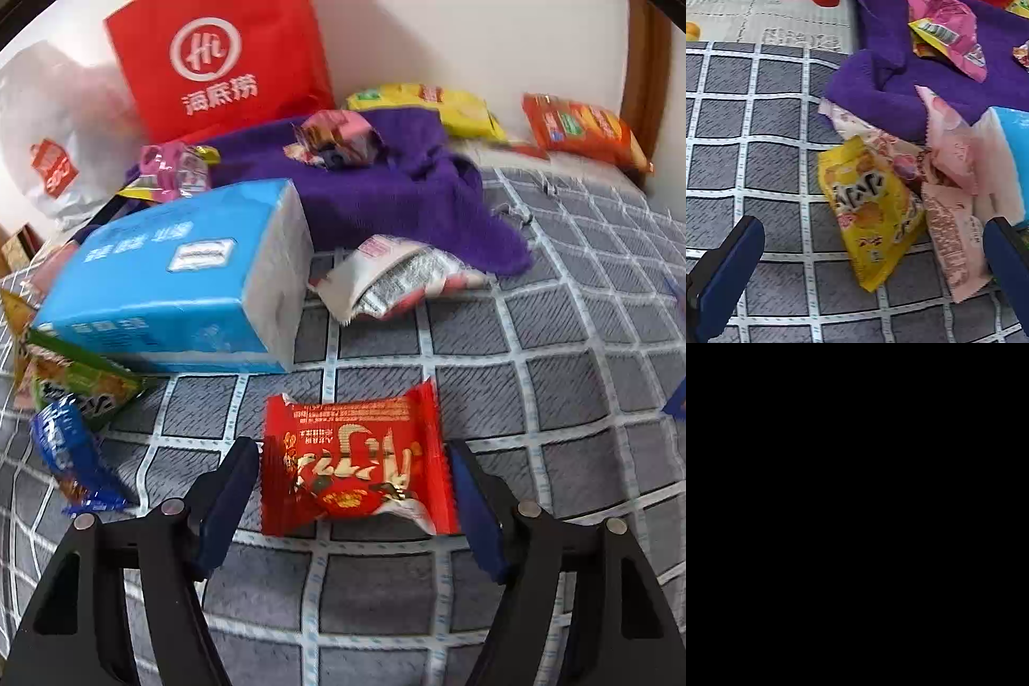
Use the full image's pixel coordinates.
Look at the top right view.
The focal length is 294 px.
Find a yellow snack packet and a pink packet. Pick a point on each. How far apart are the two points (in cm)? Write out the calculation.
Yellow snack packet: at (869, 208), depth ~ 15.2 cm
Pink packet: at (949, 237), depth ~ 16.8 cm
Gap across the image ~ 5.4 cm
Depth gap = 16.8 - 15.2 = 1.6 cm
Total distance = sqrt(gap across the image**2 + depth gap**2) = sqrt(5.4**2 + 1.6**2) = 5.6 cm
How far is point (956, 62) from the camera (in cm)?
26.9
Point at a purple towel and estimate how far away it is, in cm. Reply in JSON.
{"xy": [1021, 84], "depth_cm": 32.1}
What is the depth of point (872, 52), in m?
0.223
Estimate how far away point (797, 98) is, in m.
0.216
